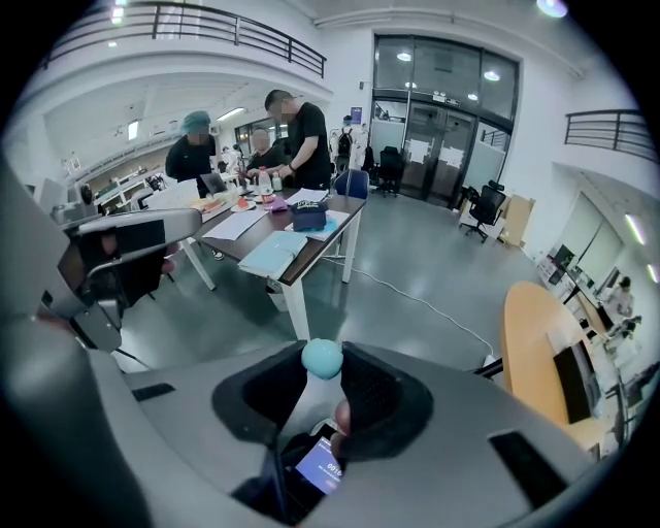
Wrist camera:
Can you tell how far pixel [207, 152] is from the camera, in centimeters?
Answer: It's roughly 92.3 cm from the lens.
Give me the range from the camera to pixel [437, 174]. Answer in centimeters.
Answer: It's about 300.1 cm away.
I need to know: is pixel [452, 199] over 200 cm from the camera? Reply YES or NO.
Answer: YES.
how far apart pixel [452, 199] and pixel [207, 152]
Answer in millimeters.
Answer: Close to 4768 mm.
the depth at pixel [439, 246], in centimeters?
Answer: Maybe 202.3 cm.
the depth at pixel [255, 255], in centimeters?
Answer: Close to 46.3 cm.
